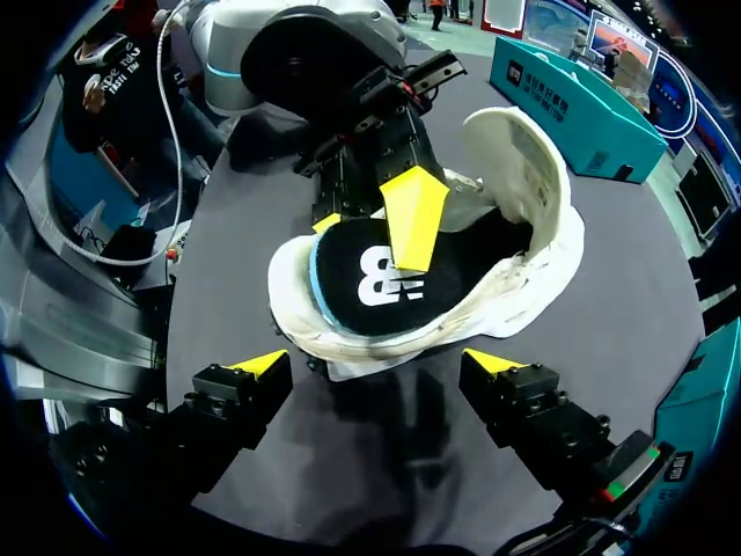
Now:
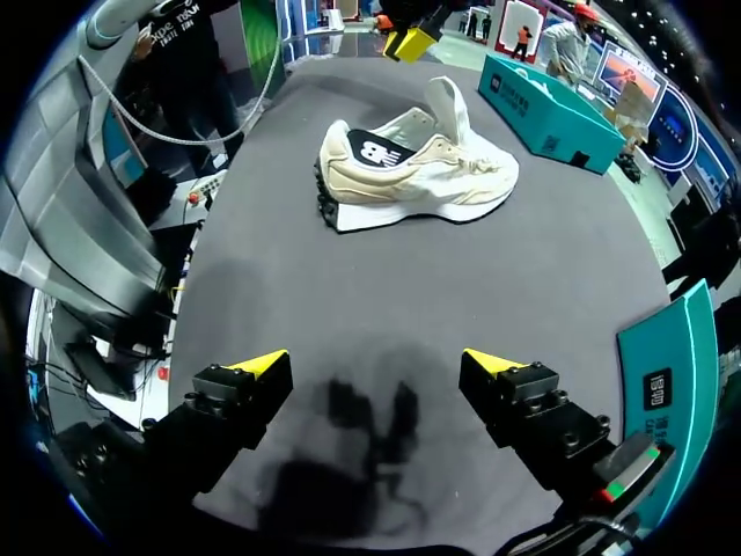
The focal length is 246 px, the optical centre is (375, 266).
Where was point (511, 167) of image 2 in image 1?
[577, 235]
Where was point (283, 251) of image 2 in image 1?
hidden
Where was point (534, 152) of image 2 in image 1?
[577, 171]
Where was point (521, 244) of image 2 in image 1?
[578, 343]
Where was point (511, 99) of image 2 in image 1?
[539, 95]
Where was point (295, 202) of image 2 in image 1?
[267, 321]
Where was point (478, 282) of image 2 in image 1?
hidden
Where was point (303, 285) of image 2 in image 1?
[301, 453]
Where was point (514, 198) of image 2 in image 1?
hidden
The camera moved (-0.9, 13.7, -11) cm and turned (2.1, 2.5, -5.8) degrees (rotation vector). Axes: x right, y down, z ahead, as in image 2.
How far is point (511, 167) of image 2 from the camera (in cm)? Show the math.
Same point in image 1: (577, 235)
Lens distortion: too large to triangulate
Depth by eye: about 29.1 cm
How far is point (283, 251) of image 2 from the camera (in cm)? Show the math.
Same point in image 1: hidden, so can't triangulate
Depth by eye: about 27.8 cm
